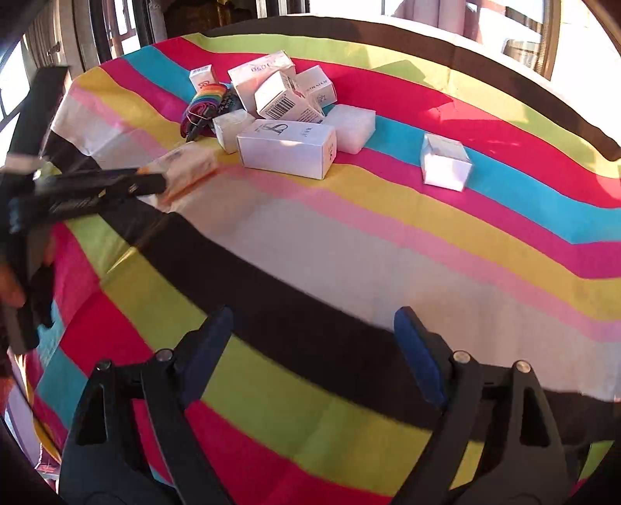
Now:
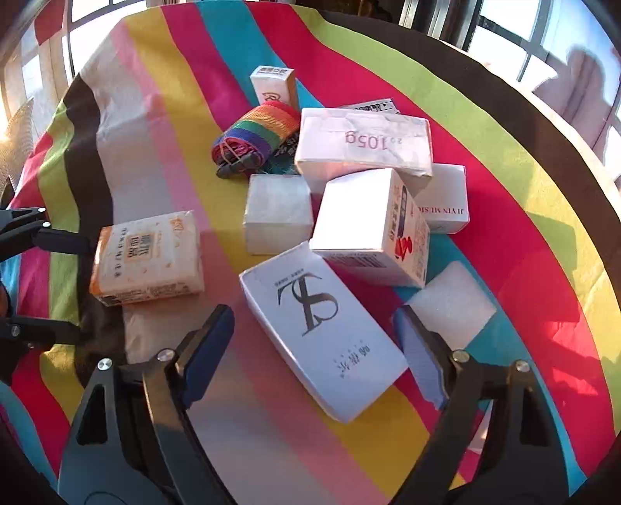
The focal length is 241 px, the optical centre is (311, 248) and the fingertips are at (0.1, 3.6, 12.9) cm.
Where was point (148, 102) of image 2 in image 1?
[118, 126]
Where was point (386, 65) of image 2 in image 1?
[260, 44]
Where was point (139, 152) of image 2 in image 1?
[128, 153]
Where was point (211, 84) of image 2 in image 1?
[157, 100]
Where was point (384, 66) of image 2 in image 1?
[259, 46]
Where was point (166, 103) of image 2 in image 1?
[131, 122]
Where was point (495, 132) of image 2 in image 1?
[334, 44]
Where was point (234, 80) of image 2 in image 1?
[170, 93]
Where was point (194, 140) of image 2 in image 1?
[163, 132]
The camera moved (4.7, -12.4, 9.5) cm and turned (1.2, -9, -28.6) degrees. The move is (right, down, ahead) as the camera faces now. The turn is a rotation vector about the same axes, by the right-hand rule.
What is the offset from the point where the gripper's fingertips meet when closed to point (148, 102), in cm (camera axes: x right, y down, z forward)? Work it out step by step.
In image 1: (118, 126)
Lens distortion: significant, but it mostly cancels in the depth
Without the rotation = (118, 126) rotated by (-1.2, 9, 28.6) degrees = (244, 80)
Parallax in x = 244 − 148 = 96 px
Pixels from centre = 244 − 311 = -67 px
Depth = (focal length × move right − pixels from centre × move ahead) ÷ parallax = (241 × 4.7 − (-67) × 9.5) ÷ 96 = (1132.7 − (-636.5)) ÷ 96 = 1769.2 ÷ 96 = 18.4 cm
Right of the camera ≈ -18.2 cm
Down from the camera ≈ -16.2 cm
Offset = (right, down, depth) − fingertips = (-18.2, -16.2, 18.4) − (0.1, 3.6, 12.9) = (-18.3, -19.8, 5.5) cm
If I closed now, would that point be between the fingertips? no
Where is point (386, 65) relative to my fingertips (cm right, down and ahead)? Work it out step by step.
In image 1: (260, 44)
Lens distortion: too large to triangulate
Estimated depth ≈ 19.1 cm
Right of the camera ≈ 8.0 cm
Down from the camera ≈ -19.4 cm
Offset = (right, down, depth) − fingertips = (8.0, -19.4, 19.1) − (0.1, 3.6, 12.9) = (7.9, -23.0, 6.2) cm
If I closed now, would that point be between the fingertips? no
